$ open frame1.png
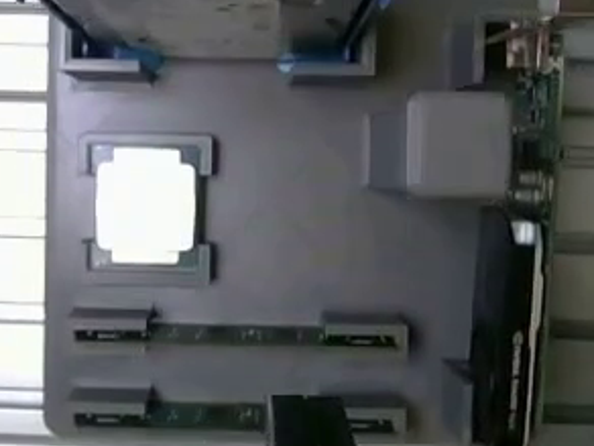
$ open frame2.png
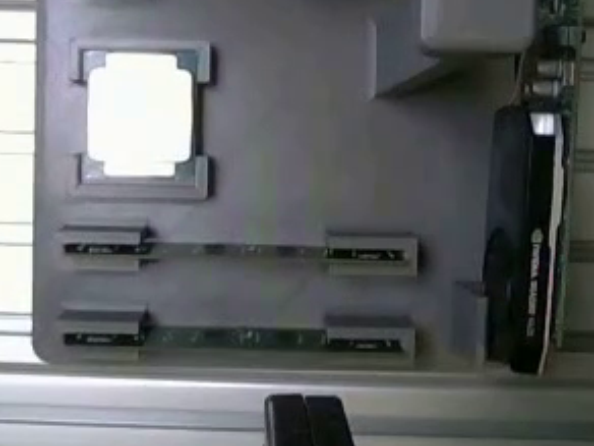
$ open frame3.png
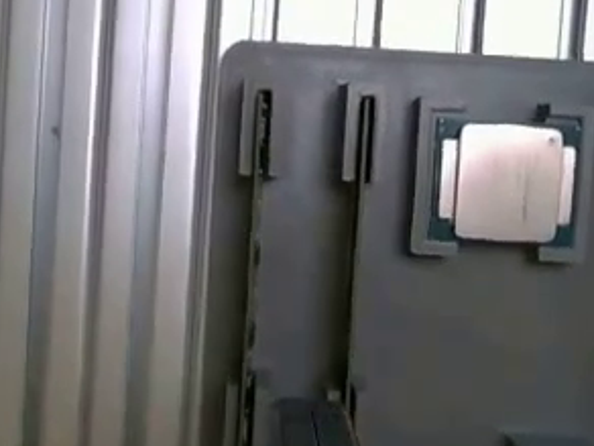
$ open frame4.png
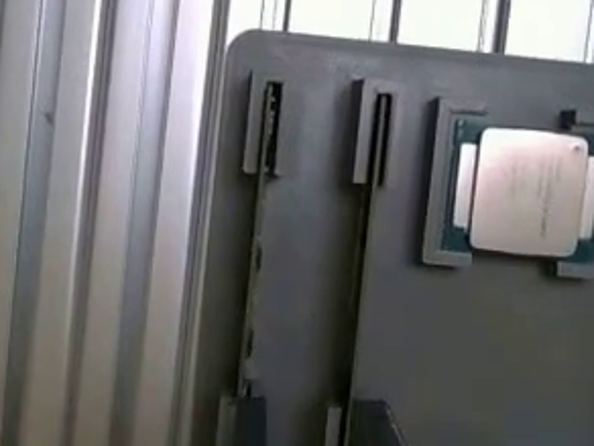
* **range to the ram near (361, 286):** 28.3 centimetres.
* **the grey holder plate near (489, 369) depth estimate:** 29.5 centimetres.
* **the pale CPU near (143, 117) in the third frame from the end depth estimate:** 32.0 centimetres.
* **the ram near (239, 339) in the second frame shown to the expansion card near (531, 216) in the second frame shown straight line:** 13.4 centimetres.
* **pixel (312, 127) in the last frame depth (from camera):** 28.4 centimetres.
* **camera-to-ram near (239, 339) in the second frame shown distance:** 34.1 centimetres.
